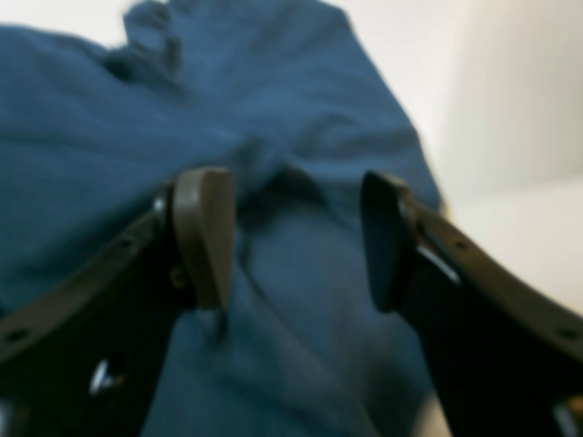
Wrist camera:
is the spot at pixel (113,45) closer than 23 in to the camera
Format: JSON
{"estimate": true}
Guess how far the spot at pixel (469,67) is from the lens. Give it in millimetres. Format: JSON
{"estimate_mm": 248}
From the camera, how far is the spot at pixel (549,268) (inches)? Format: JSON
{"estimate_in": 8.2}
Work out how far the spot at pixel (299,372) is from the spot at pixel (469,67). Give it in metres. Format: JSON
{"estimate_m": 0.247}
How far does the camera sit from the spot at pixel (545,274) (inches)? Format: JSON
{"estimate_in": 8.2}
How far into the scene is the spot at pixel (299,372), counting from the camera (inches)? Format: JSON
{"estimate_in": 7.5}
